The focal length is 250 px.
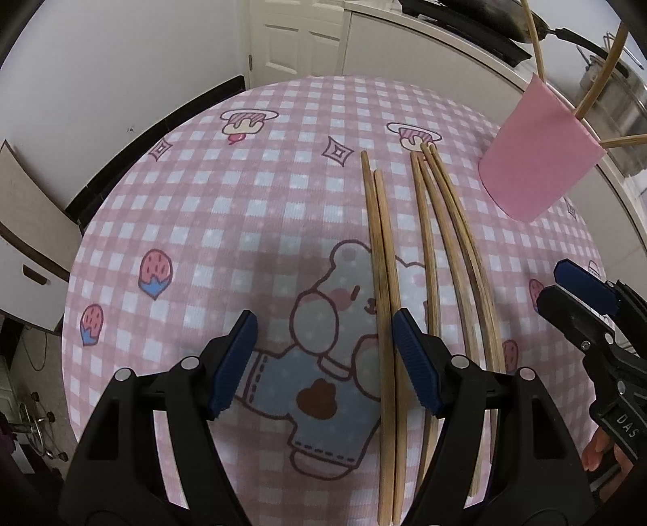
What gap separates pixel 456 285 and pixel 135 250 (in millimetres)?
208

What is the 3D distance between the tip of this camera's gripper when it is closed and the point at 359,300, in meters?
0.020

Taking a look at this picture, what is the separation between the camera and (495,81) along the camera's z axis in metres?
0.266

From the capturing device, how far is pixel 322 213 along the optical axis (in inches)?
6.06

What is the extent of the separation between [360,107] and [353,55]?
316mm

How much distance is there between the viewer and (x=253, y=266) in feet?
0.443

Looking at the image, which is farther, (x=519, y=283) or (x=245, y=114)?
(x=245, y=114)

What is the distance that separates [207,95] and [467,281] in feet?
5.380

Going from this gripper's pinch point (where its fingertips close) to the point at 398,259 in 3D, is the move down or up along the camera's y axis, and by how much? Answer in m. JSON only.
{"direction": "up", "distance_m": 0.029}

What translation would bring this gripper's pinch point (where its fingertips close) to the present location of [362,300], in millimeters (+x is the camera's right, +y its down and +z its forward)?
(20, -7, 2)

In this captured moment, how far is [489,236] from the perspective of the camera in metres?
0.160

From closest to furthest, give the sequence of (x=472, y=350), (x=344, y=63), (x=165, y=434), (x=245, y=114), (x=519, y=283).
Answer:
(x=165, y=434), (x=472, y=350), (x=519, y=283), (x=245, y=114), (x=344, y=63)

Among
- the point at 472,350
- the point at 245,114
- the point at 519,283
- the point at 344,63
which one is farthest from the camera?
the point at 344,63

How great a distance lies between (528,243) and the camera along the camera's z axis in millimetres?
163

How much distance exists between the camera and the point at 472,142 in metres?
0.210

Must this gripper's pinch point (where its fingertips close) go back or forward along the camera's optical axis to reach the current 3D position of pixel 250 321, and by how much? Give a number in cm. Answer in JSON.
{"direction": "back", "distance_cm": 2.3}

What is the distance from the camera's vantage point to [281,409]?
104 mm

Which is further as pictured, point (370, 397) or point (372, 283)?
point (372, 283)

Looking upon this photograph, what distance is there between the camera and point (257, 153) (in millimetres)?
173

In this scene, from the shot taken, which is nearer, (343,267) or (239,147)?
(343,267)

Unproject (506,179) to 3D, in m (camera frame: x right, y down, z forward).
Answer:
(0.146, -0.057, 0.158)

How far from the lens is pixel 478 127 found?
0.228 meters

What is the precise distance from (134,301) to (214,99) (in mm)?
1600

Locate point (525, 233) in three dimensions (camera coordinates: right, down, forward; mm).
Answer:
(175, -15, 167)

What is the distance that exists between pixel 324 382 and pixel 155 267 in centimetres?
11.8

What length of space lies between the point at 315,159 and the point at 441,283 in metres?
0.121

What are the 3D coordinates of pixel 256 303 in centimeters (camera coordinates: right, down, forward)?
(-3.6, 2.8, 12.6)
